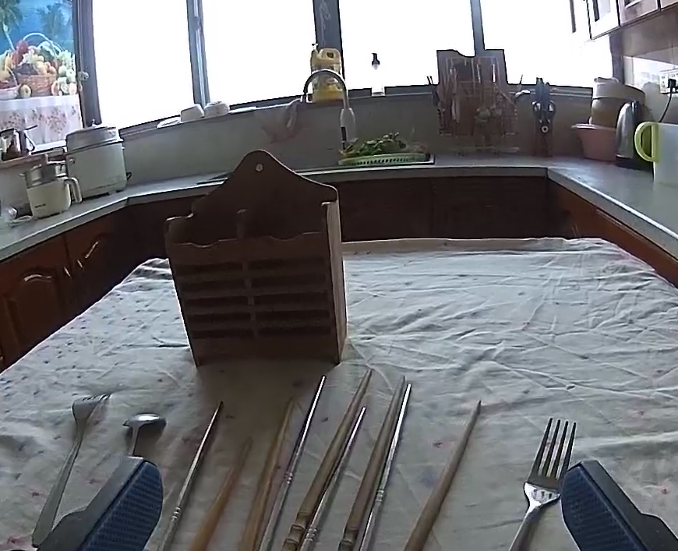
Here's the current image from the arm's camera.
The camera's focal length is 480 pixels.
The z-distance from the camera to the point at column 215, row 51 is 213.1 centimetres.
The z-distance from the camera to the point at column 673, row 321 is 40.4 centimetres.
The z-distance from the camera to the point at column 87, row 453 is 30.7 centimetres.
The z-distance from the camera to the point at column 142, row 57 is 218.5 centimetres.
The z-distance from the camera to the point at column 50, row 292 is 123.2 centimetres.
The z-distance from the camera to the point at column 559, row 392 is 33.0 centimetres.
